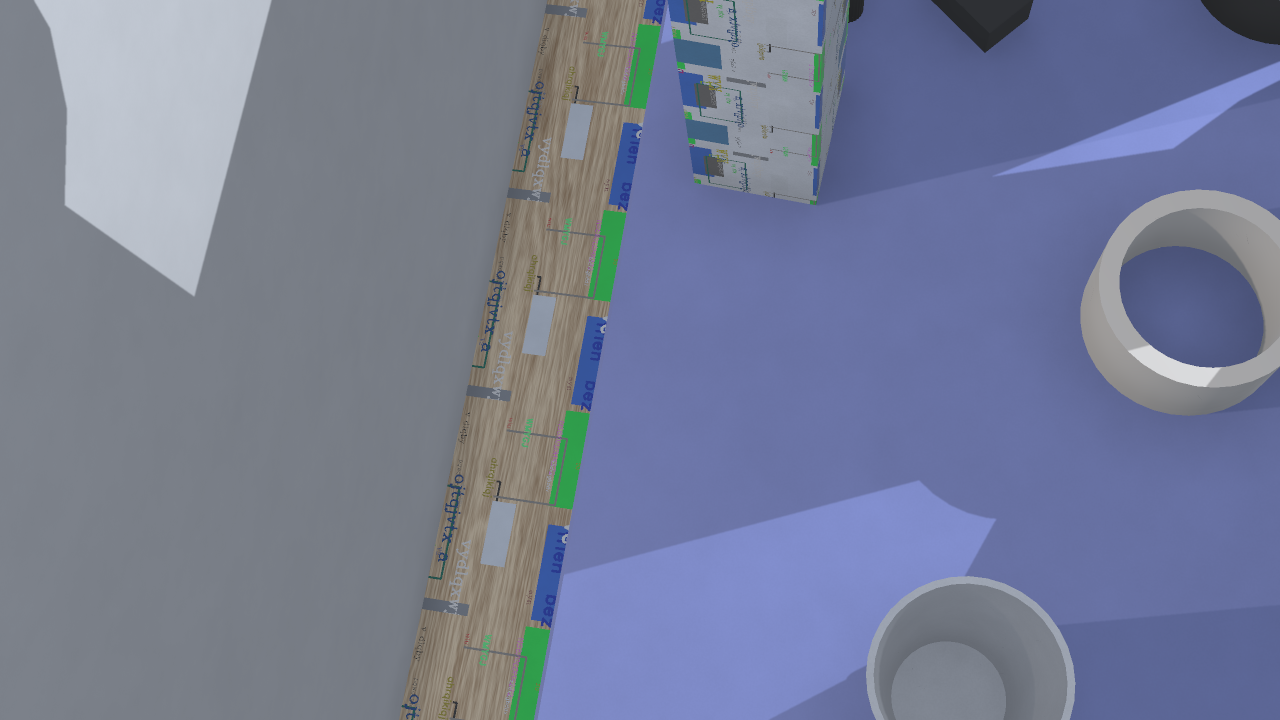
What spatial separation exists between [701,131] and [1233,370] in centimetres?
26.1

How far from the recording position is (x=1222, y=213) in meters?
0.719

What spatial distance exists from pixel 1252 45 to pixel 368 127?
27.02 inches

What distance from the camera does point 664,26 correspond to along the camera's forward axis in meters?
0.823

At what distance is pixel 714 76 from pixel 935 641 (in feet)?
0.891

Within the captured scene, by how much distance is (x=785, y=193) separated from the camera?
30.72 inches

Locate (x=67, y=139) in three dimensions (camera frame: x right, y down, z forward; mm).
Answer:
(-285, -110, 785)

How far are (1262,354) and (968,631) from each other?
0.585 ft

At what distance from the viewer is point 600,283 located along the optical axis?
5.534 ft

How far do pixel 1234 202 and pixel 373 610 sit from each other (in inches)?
36.55

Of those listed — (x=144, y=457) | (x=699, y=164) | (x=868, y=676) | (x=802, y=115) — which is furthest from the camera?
(x=144, y=457)

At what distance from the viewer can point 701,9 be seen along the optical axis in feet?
2.045

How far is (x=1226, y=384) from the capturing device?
0.693 meters

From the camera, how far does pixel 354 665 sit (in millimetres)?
1395

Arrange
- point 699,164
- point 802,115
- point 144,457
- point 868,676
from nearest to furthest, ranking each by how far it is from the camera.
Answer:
point 868,676 → point 802,115 → point 699,164 → point 144,457

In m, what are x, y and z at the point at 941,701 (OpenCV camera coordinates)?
(0.135, 0.153, 0.707)

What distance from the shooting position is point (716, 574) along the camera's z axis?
0.737 meters

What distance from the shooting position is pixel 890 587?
28.66 inches

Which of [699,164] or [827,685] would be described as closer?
[827,685]

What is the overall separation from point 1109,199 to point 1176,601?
0.649 ft

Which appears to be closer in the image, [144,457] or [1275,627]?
[1275,627]

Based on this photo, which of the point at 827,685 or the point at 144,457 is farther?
the point at 144,457

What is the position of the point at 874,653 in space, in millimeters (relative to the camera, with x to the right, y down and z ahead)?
(93, 117, 628)
